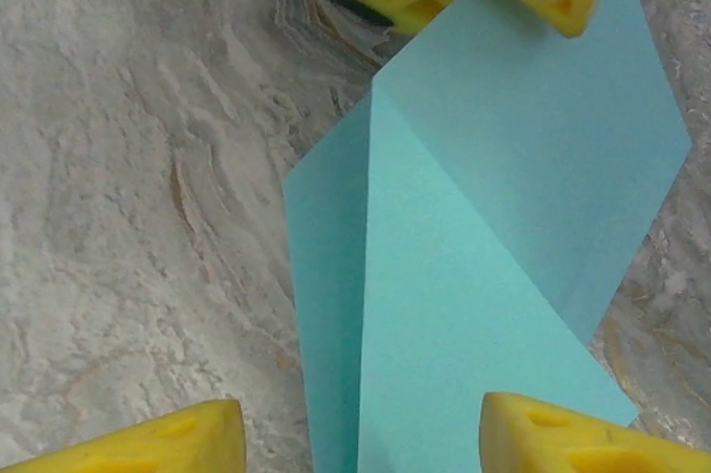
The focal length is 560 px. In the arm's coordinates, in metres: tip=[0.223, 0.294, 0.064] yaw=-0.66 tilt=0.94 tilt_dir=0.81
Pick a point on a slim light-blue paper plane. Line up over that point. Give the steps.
Slim light-blue paper plane: pixel (470, 217)
Spot straight below the gripper: (342, 446)
Error right in the picture ≈ 0.027 m
Error up in the picture ≈ 0.045 m
Picture right, in the arm's axes = (cos(yaw), sin(yaw)) = (cos(-0.66), sin(-0.66)) = (0.790, -0.613)
Picture up, in the arm's axes = (-sin(yaw), cos(yaw)) = (0.613, 0.790)
Move = error right * picture right + error up * picture up = 0.027 * (0.790, -0.613) + 0.045 * (0.613, 0.790) = (0.049, 0.019) m
Goal = tip + move = (0.223, 0.294) + (0.049, 0.019) = (0.272, 0.313) m
Distance to move = sqrt(0.049^2 + 0.019^2) = 0.053 m
Lined up already (within 0.02 m)? 0.053 >= 0.02, so no
